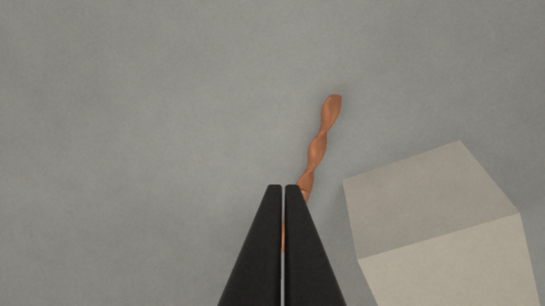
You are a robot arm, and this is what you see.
Relative to my fingertips, how far to the side is the cube at (438, 234) in millimetres?
47 mm right
For a straight-on approach to pixel (23, 74), what lateral and vertical repositioning does the gripper need first in millimetres?
100 mm left; 30 mm up
What's the along-axis gap between the gripper tips and the drill bit at (318, 148) in millimetres?
32 mm
how far ahead of the gripper tips is pixel (204, 12) along its axis
(in millimetres)
39 mm
Q: Based on the wrist camera image, which vertical direction must the end effector shift to point directly at pixel (396, 115)?
up
With depth held fixed, what translation aligns the gripper with the drill bit at (318, 148) in millimetres?
13 mm right; 4 mm up
To line the tool tip up with pixel (204, 12), do you move up or down in the image?
up
